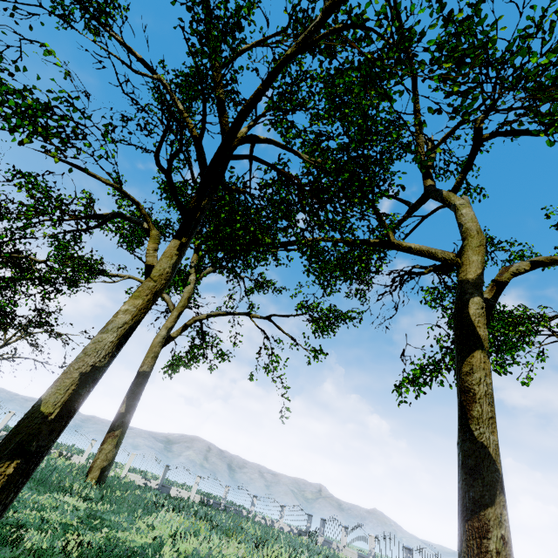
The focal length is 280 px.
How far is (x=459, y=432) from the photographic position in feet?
20.3

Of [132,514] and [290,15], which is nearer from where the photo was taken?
[290,15]

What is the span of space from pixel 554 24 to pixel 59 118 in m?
16.1

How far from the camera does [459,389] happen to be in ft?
21.7

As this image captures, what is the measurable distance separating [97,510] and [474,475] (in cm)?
1335

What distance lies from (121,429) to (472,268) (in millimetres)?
20732

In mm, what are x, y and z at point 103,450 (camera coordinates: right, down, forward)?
(-10567, 10305, 16781)

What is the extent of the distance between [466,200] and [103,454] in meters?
23.2

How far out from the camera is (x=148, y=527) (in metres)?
11.5

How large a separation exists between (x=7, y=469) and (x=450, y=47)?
11138mm

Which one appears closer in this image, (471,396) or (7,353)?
(471,396)

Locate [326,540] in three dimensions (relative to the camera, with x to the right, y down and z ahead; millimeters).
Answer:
(4287, 23559, 25172)

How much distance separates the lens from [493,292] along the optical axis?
8.38 meters

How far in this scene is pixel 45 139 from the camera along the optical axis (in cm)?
723

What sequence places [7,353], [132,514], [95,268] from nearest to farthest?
[132,514] → [95,268] → [7,353]

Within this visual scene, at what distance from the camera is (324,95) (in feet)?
30.8

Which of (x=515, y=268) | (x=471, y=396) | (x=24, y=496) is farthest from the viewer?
(x=24, y=496)

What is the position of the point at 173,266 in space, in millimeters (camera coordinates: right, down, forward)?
(-3103, -370, 8172)

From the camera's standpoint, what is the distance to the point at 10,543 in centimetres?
580

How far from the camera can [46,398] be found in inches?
207

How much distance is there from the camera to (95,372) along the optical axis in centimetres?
584

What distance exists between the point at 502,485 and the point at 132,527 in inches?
469

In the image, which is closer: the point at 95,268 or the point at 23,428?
the point at 23,428
